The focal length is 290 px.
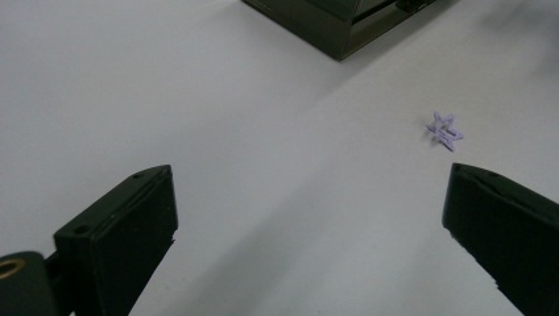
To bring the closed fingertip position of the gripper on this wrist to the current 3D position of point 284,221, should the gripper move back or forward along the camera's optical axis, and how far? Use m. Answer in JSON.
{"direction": "forward", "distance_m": 0.045}

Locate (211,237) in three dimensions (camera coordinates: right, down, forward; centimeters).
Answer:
(-3.6, 4.2, 15.0)

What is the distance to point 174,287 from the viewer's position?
0.14 m

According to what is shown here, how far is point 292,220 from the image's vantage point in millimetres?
159

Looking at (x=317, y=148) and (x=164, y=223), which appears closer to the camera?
(x=164, y=223)

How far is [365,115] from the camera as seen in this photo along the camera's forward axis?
0.21 metres

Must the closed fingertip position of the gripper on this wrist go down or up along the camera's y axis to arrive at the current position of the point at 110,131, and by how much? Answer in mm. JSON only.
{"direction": "up", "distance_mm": 25}

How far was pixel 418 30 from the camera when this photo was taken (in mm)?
289

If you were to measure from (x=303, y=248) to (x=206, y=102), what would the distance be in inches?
4.84

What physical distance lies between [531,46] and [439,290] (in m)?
0.29

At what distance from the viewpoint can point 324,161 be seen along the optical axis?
184mm

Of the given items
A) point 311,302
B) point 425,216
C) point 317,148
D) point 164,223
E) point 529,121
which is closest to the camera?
point 164,223

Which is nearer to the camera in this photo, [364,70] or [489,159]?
[489,159]

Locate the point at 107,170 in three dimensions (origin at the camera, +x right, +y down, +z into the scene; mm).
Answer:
(-102, 7, 168)

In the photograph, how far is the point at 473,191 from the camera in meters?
0.08

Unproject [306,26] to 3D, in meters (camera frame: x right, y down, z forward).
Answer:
(0.023, -0.115, 0.249)

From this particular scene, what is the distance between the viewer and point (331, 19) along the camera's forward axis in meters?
0.23

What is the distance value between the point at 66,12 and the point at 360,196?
0.30 metres

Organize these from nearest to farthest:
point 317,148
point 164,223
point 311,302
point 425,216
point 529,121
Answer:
point 164,223 → point 311,302 → point 425,216 → point 317,148 → point 529,121

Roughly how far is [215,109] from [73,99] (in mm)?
99

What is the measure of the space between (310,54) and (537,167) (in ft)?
0.61

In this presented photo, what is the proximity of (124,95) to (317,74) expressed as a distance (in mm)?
147

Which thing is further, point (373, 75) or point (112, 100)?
point (373, 75)

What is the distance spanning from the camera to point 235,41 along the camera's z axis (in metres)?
0.25

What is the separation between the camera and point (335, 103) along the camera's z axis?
0.22 m

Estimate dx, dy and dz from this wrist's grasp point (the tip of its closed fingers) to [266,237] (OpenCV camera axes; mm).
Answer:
(-16, 35, 39)

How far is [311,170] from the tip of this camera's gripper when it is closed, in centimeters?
6.7
